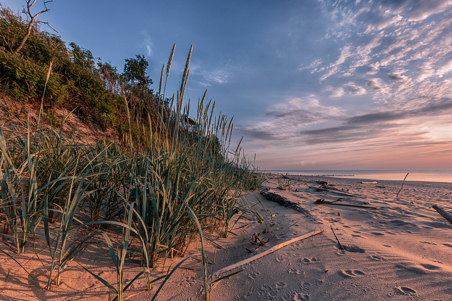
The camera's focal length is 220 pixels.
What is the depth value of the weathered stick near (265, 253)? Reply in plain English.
Measured from the camera, the weathered stick near (265, 253) is 197.8 cm away.
